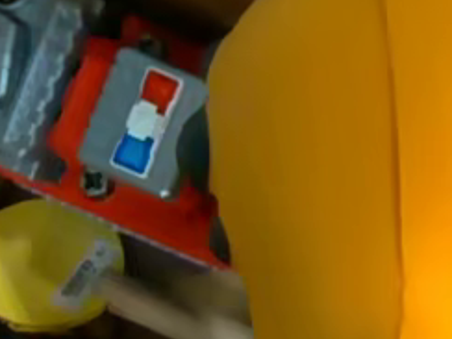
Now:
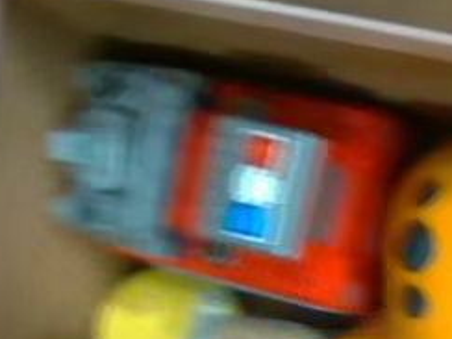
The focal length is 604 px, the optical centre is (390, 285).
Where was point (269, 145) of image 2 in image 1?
[164, 84]
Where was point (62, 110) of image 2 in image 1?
out of view
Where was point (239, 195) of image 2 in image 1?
[132, 129]
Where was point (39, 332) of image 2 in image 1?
out of view
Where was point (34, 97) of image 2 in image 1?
out of view
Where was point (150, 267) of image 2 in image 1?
[22, 194]
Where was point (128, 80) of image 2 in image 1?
out of view
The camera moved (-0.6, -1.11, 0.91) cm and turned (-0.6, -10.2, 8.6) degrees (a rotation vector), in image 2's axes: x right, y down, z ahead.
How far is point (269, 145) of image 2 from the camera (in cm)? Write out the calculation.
Match in image 1: (164, 84)
Lens distortion: small
With the camera's turn undone = (164, 84) rotated by (0.6, 10.2, -8.6) degrees = (253, 114)
Shift in y = 114 - 145 = -31 px
Pixels from centre = 114 - 285 = -171 px
Depth = (focal length * move down - pixels from centre * move ahead) / shift = (604 * (-1.11) - (-171) * 0.91) / (-31) = (-670.44 - (-155.61)) / (-31) = -514.83 / (-31) = 16.6 cm
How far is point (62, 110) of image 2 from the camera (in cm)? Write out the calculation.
Match in image 1: out of view, so can't triangulate
Estimated depth ~ 17.8 cm
